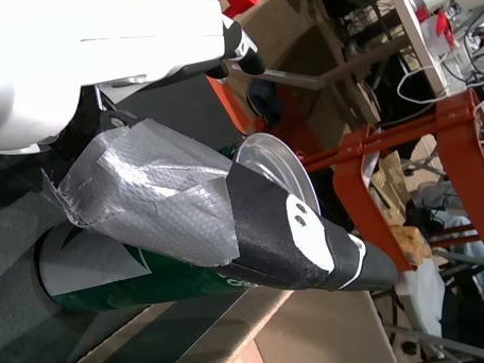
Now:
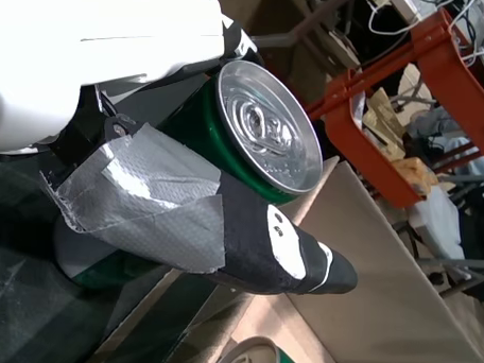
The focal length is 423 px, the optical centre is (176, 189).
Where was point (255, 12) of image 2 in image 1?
[290, 48]
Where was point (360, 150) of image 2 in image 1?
[362, 208]
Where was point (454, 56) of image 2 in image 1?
[473, 139]
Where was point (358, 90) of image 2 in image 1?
[373, 149]
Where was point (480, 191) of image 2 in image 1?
[470, 273]
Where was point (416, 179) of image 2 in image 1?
[411, 249]
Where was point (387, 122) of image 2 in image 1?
[395, 186]
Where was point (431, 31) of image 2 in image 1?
[456, 109]
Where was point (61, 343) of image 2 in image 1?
[26, 361]
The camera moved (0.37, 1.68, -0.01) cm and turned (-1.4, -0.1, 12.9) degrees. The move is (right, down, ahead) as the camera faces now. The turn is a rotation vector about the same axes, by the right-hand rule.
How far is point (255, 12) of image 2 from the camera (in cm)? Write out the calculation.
Match in image 1: (290, 48)
Lens distortion: small
With the camera's turn undone = (290, 48) rotated by (1.4, 0.1, -12.9) degrees = (256, 14)
Shift in y = 14 - 12 = 2 px, too small to triangulate
Depth by eye ~ 242.6 cm
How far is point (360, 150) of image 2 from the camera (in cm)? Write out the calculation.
Match in image 1: (362, 208)
Lens distortion: small
With the camera's turn undone = (362, 208) rotated by (1.4, 0.1, -12.9) degrees = (361, 156)
Shift in y = 156 - 150 = 6 px, too small to triangulate
Depth by eye ~ 121.3 cm
